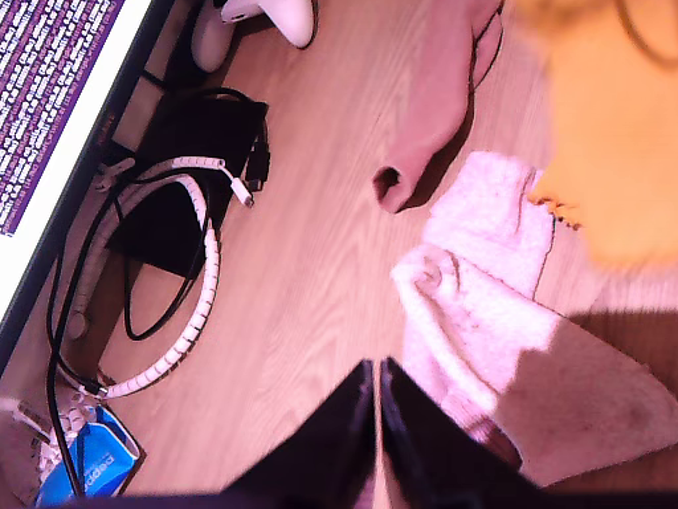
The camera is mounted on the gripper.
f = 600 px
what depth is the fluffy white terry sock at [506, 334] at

Around 325 mm

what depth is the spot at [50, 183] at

Around 482 mm

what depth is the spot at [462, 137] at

Around 427 mm

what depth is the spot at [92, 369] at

Around 596 mm

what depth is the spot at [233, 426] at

Around 464 mm

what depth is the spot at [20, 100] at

Around 456 mm

